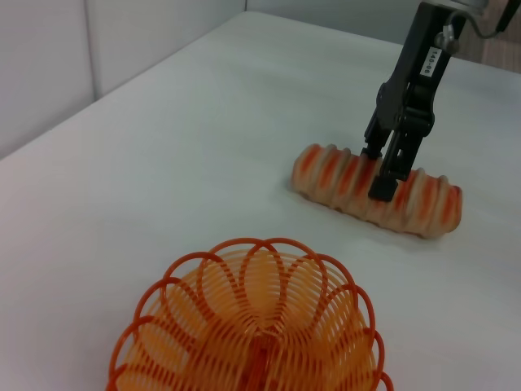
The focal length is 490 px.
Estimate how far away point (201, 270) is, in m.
0.293
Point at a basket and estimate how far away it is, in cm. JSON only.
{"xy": [266, 314], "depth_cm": 30.3}
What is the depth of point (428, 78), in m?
0.327
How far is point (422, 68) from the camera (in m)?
0.325
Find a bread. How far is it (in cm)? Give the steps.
Location: (331, 177)
Edge pixels: (293, 169), (460, 214)
Size in the image = √((460 - 293)² + (214 - 169)²) = 173 px
Actual size ≈ 13.4 cm
Depth = focal length · actual size / size in the image = 490 · 13.4 / 173 = 38.0 cm
